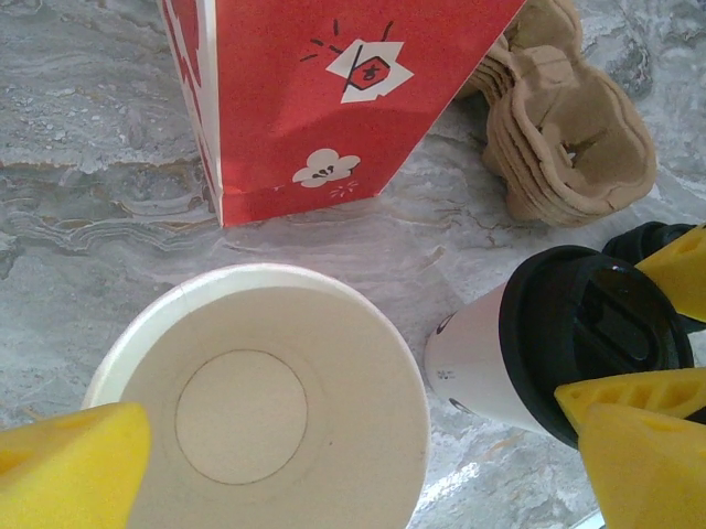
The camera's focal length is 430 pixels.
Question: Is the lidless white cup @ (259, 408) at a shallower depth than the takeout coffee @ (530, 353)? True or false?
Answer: False

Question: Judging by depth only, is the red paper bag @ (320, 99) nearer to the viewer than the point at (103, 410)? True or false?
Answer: False

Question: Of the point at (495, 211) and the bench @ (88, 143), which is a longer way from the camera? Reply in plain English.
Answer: As for the point at (495, 211) and the bench @ (88, 143), the farther away is the point at (495, 211).

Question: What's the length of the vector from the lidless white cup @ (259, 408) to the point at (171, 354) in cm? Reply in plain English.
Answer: A straight line from the lidless white cup @ (259, 408) to the point at (171, 354) would be 7.8cm long.

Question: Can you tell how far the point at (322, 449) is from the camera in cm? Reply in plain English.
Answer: From where the picture was taken, the point at (322, 449) is about 18.1cm away.

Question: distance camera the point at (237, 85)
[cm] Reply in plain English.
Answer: In this image, the depth of the point at (237, 85) is roughly 14.6cm.

